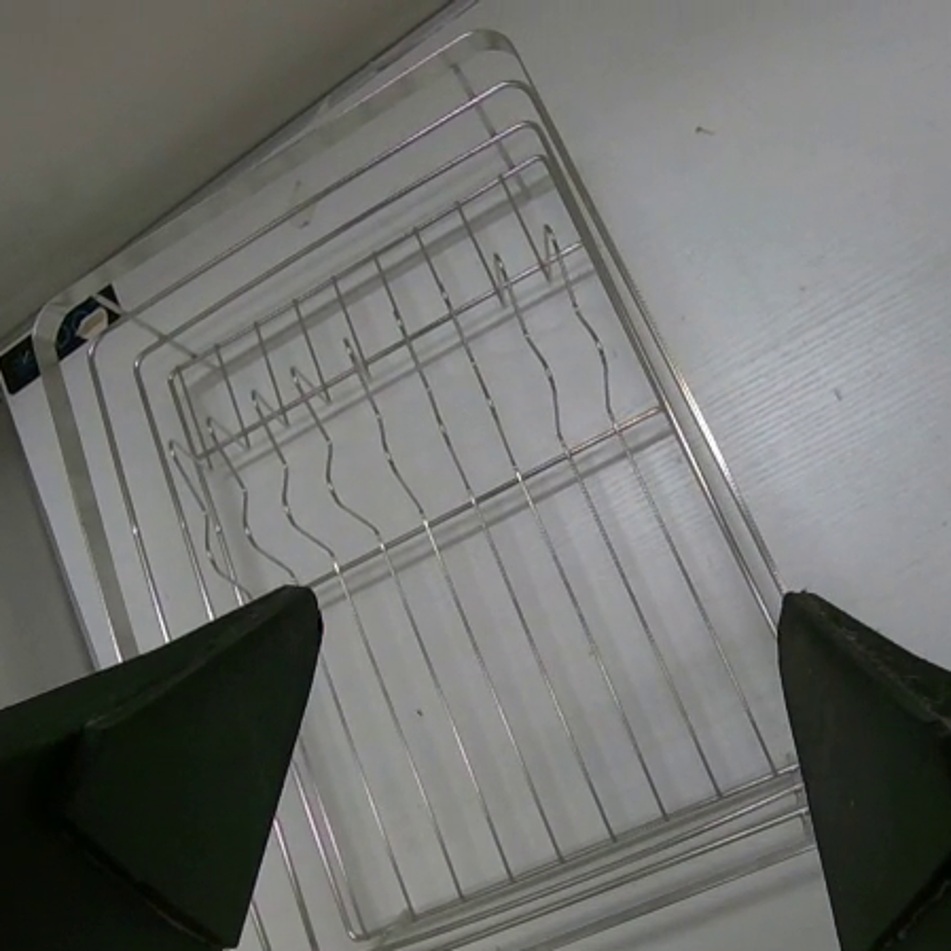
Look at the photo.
[request] Are my finger tips less than 20 cm off from the rack at (547, 700)? Write 1 for yes and 0 for no.
[reply] 0
